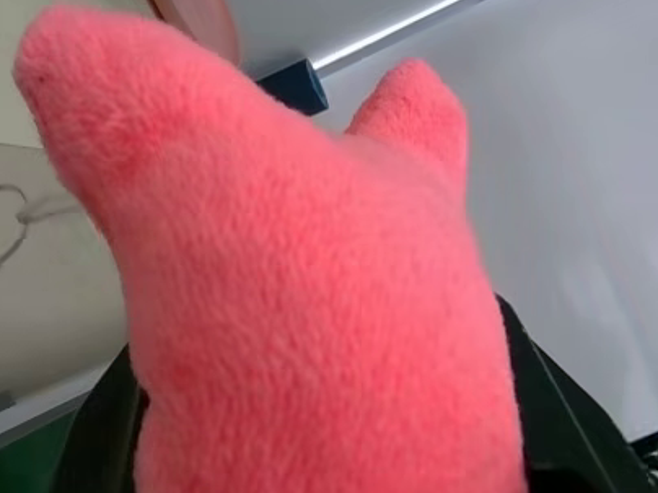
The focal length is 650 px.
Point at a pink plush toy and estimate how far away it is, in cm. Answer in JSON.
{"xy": [328, 462], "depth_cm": 5.6}
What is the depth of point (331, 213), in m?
0.061
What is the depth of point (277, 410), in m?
0.057
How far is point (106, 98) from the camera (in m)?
0.064
